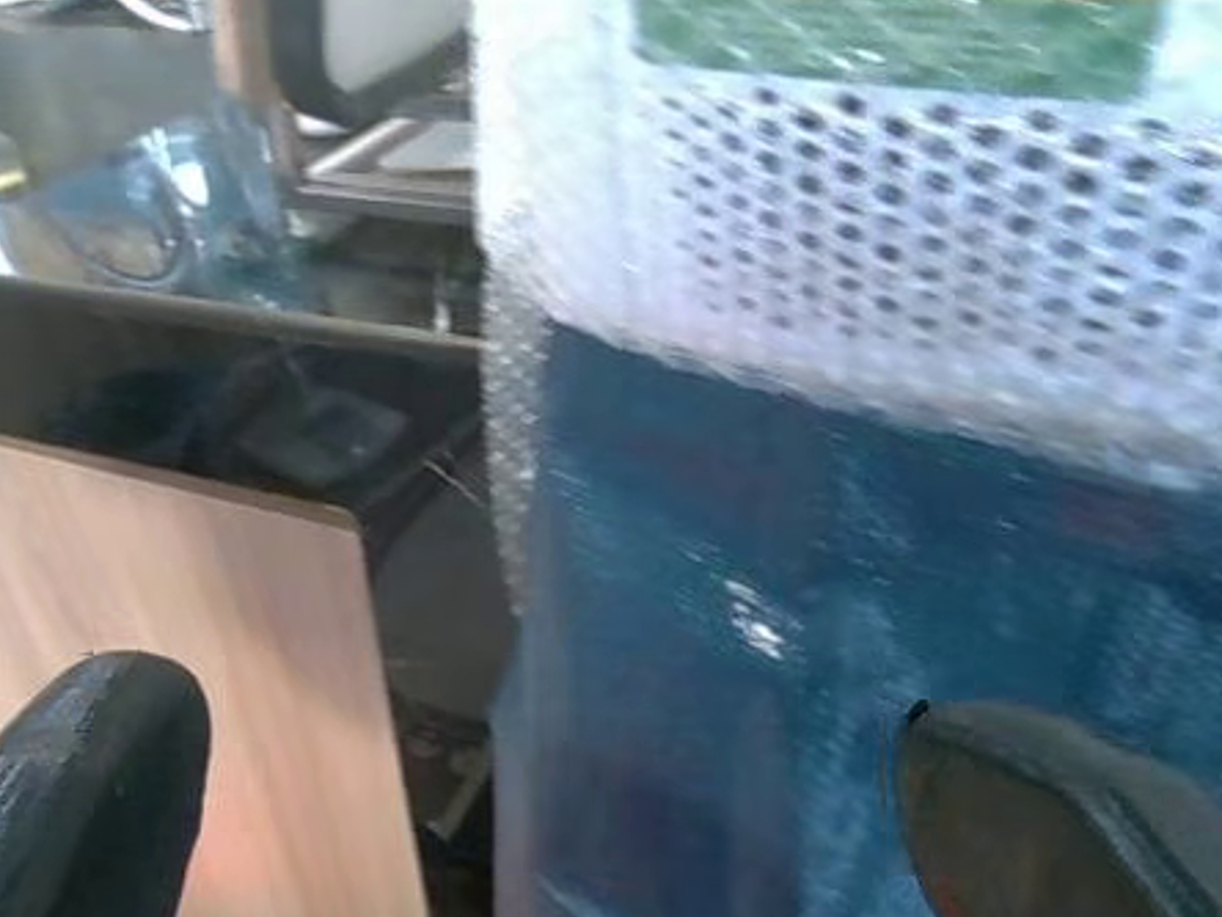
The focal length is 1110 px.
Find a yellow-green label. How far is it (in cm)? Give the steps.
Position in the image: (970, 20)
Opposite edges: (639, 24), (1160, 24)
Apparent span = 1160 - 639 = 521 px
Physical span ≈ 8.1 cm
Depth = focal length × physical span / apparent span = 1110 × 8.1 / 521 = 17.3 cm
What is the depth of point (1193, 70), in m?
0.153
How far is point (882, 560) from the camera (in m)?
0.247
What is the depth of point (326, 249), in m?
0.498
